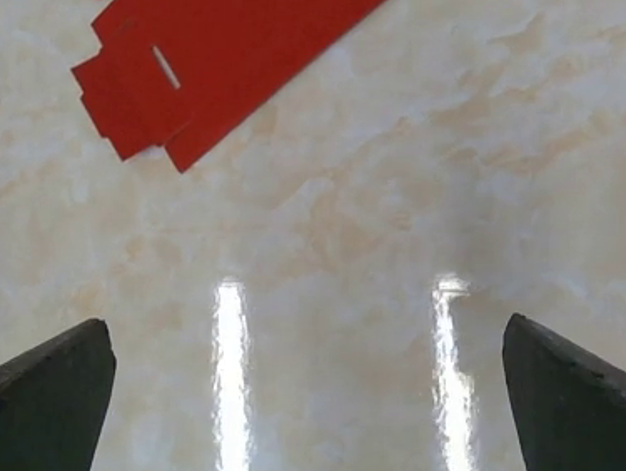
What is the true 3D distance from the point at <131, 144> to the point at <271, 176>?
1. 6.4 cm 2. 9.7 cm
2
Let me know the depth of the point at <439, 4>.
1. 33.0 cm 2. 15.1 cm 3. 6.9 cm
1
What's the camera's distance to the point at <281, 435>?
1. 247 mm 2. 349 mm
2
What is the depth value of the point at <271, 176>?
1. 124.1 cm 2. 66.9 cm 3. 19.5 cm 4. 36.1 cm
4
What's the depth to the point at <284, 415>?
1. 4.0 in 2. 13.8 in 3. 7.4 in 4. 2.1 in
2
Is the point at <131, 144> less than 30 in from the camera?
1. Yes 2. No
1
